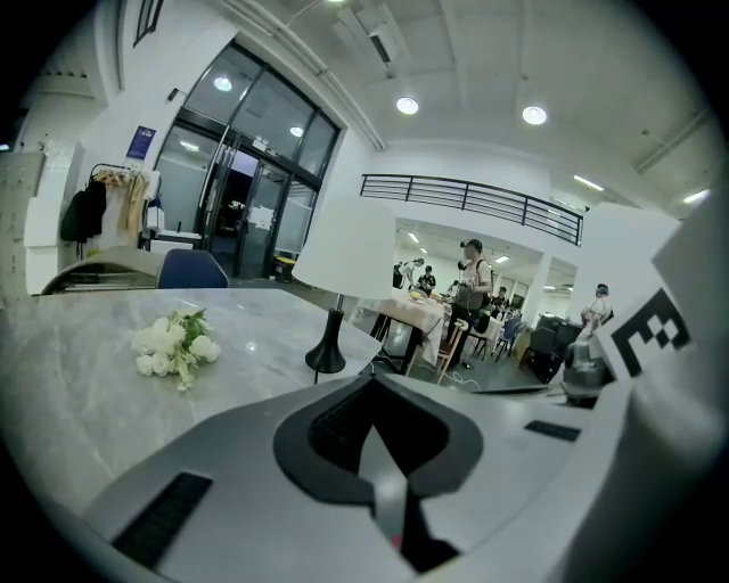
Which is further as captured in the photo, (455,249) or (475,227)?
(455,249)

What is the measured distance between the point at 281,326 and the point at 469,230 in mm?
4262

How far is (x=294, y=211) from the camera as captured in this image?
3765 millimetres

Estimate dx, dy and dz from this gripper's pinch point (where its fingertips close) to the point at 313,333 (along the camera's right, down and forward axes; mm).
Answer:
(-175, 81, 406)

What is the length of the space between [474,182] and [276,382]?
16.711 ft

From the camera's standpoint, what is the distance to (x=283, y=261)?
3.640 meters

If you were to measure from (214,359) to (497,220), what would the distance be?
474.4 centimetres

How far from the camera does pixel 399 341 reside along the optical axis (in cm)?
239.4

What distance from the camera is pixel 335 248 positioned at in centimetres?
27.8

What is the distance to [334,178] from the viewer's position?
13.020 feet

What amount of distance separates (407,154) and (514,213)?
3359mm

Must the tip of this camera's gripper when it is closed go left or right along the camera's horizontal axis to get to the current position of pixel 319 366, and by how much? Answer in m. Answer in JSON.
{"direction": "left", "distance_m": 0.113}

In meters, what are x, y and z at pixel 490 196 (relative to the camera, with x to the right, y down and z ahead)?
(2.978, -2.276, 3.336)

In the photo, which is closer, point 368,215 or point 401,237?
point 368,215

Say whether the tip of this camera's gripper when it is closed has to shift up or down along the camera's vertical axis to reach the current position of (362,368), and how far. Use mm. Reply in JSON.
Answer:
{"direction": "down", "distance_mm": 145}

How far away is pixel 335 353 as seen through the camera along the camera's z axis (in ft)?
1.249

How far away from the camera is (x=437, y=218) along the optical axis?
12.533 feet

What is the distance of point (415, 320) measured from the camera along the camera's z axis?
1.309 m

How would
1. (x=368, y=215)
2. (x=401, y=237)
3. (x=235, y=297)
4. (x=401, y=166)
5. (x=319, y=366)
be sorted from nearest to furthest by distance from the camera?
(x=368, y=215)
(x=319, y=366)
(x=235, y=297)
(x=401, y=166)
(x=401, y=237)

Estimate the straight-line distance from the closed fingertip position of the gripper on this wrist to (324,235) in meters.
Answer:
0.242

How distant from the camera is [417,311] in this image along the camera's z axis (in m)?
1.305

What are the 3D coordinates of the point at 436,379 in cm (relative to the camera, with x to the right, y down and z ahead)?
(73.5, 94.9, 162.7)

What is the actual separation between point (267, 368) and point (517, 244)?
182.10 inches

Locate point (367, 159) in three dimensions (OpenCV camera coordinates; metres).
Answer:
(0.005, -4.143, 4.696)

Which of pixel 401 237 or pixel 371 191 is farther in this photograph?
pixel 401 237

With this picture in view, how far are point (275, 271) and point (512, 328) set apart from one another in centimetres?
484.9

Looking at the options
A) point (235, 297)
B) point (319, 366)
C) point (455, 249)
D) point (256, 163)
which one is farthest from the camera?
point (455, 249)
